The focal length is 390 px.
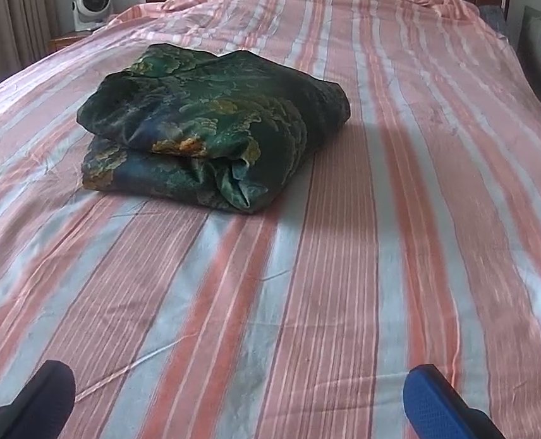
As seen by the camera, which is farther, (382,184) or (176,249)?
(382,184)

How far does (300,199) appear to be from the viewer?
45.7 cm

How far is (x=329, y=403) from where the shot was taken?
0.835 feet

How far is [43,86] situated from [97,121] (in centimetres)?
47.9

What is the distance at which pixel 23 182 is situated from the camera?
1.507ft

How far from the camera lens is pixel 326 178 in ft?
1.633

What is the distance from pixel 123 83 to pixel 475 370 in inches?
19.92

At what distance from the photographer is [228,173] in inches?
16.87

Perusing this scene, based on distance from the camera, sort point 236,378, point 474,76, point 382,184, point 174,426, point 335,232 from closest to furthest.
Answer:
point 174,426 < point 236,378 < point 335,232 < point 382,184 < point 474,76

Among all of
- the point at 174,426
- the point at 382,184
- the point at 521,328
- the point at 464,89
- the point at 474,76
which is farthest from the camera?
the point at 474,76

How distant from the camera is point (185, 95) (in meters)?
0.451

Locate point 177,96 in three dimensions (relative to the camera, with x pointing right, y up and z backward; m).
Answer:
(-0.111, 0.153, -0.449)

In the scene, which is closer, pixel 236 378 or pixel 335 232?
pixel 236 378

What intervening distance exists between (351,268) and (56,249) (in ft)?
0.997

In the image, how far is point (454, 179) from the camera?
1.711 feet

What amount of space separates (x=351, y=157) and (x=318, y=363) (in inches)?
13.41

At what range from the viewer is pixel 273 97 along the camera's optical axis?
465 mm

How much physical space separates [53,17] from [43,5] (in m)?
0.125

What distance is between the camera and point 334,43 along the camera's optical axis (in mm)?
1160

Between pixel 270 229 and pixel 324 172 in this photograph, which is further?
pixel 324 172

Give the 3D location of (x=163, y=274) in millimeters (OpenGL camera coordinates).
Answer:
(-100, -51, -350)

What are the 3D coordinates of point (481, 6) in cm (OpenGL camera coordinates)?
(102.7, 103.9, -145.0)

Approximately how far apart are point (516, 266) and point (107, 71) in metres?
0.911
